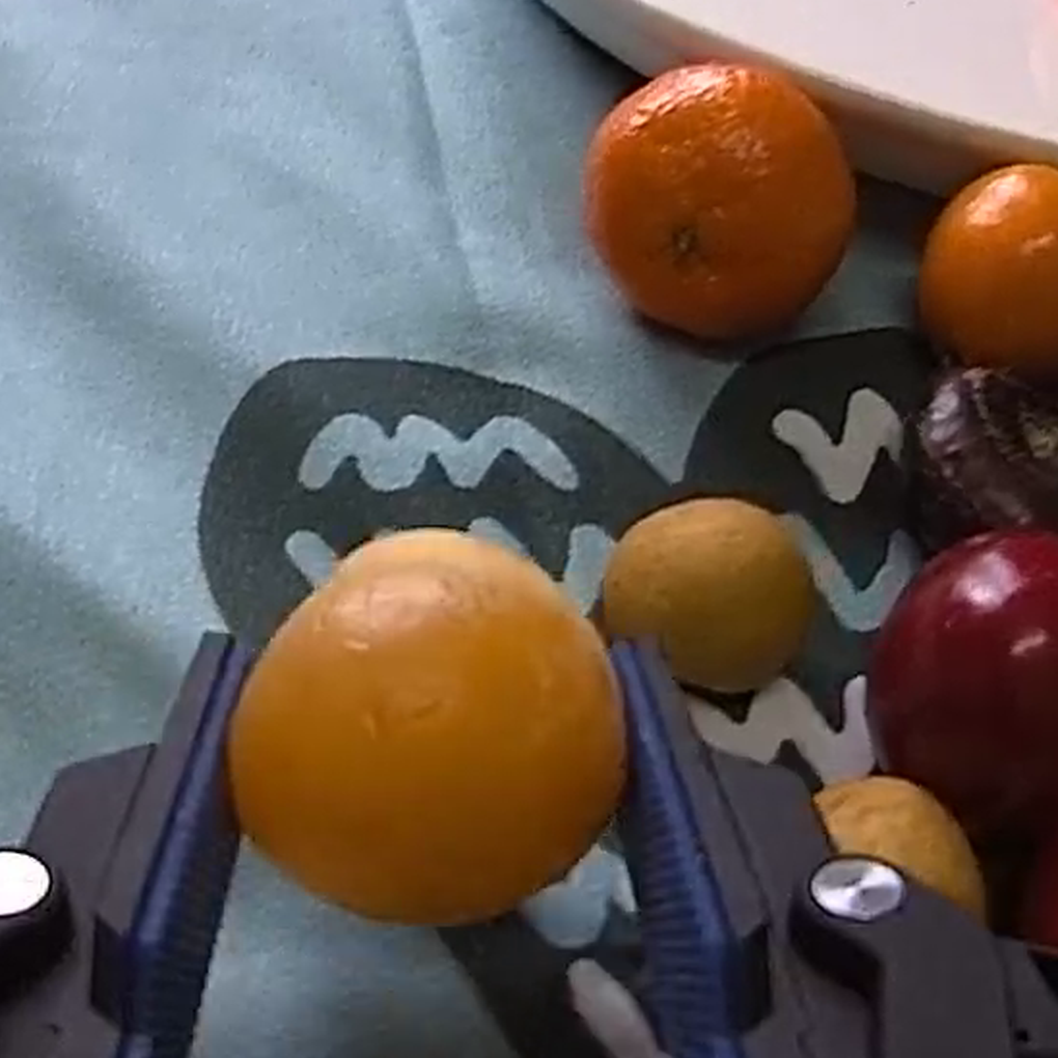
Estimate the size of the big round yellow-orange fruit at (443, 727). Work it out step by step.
True size ≈ 3.5 cm
Edge pixels: (299, 885), (566, 595)
Size in pixels = sqrt((566 - 299)^2 + (885 - 595)^2) = 394 px
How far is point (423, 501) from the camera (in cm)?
17.5
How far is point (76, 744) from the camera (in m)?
0.142
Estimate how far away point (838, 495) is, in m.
0.181
